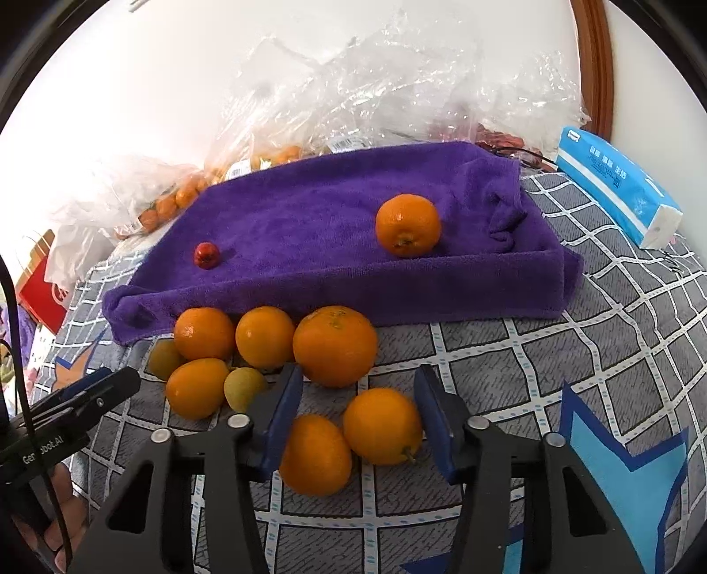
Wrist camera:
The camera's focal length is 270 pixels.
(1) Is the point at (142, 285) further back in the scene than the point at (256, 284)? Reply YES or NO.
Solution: YES
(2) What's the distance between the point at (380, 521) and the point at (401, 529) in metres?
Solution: 0.010
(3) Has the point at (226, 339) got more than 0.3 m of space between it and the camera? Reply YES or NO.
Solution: NO
